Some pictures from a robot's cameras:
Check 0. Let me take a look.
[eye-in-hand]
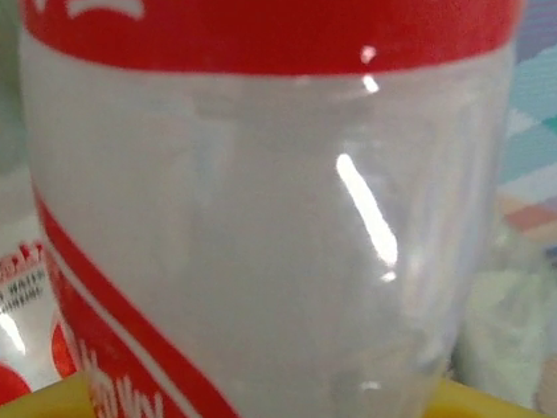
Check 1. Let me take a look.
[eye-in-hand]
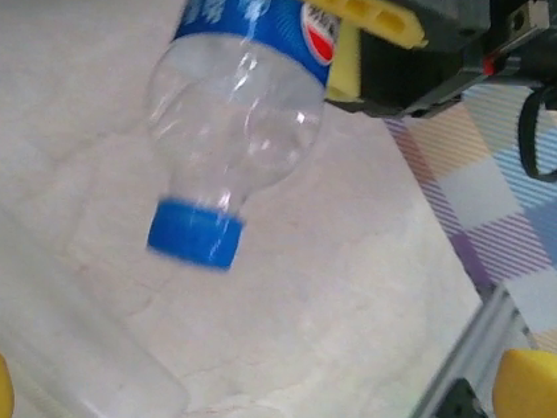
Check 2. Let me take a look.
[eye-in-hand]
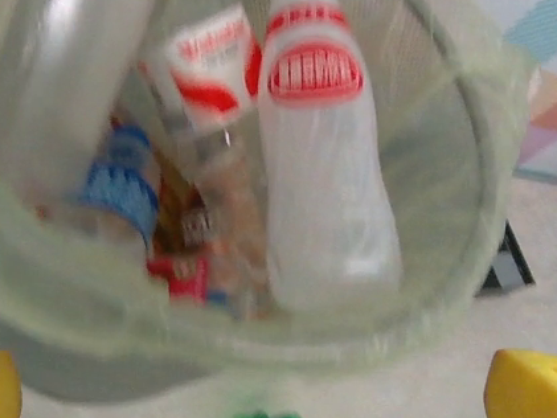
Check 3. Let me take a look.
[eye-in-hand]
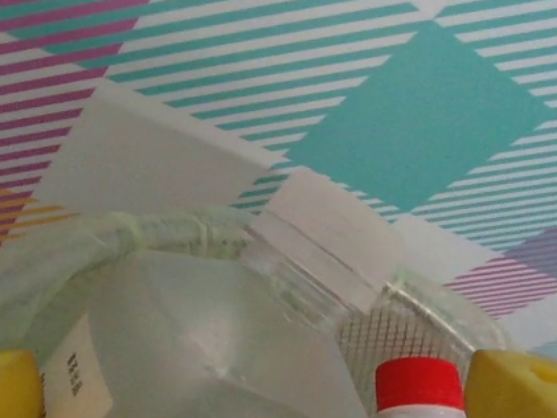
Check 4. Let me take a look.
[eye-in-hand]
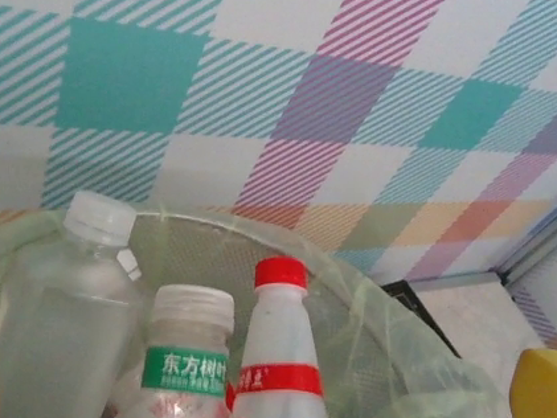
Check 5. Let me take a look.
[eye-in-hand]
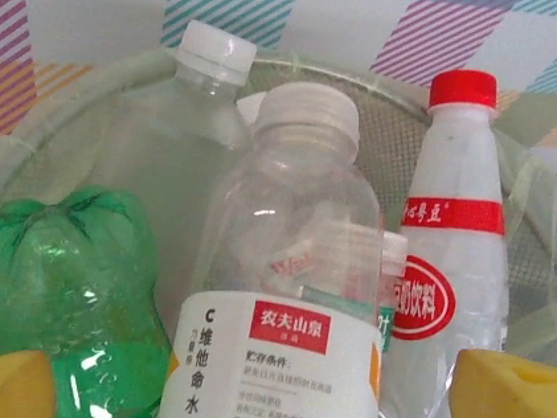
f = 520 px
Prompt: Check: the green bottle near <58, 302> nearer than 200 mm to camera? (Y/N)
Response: Y

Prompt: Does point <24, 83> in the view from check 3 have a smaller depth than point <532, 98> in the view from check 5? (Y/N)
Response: Y

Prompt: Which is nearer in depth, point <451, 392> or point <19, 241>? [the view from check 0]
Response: point <451, 392>

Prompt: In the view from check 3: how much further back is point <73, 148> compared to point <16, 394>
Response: ~135 mm

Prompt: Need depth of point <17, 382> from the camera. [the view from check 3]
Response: ~85 mm

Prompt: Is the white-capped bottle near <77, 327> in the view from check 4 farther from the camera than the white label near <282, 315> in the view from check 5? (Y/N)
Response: Y

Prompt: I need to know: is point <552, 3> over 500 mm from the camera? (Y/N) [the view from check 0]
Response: N

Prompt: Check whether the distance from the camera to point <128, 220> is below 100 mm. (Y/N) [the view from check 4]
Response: N

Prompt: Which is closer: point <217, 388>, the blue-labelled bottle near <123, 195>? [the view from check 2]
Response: the blue-labelled bottle near <123, 195>

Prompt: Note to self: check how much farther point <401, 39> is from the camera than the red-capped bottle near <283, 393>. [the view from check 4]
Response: ~149 mm

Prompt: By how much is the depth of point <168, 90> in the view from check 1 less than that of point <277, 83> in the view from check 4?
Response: 225 mm

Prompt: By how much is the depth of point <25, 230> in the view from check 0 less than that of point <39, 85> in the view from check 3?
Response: 63 mm

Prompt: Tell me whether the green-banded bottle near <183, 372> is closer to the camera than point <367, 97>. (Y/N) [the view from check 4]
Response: Y

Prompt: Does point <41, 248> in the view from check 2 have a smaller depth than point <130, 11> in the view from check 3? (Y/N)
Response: Y

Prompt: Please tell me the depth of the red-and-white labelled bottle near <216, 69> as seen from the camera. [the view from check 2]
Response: ~257 mm

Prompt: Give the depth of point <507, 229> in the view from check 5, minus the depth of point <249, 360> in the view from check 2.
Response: 109 mm

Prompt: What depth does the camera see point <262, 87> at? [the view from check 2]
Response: ~246 mm

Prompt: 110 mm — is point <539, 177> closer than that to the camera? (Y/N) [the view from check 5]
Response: N

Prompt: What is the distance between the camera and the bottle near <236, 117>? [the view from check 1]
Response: ~165 mm

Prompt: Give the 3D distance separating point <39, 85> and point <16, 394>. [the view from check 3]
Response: ~140 mm

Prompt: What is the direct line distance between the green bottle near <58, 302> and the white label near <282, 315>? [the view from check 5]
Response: ~68 mm

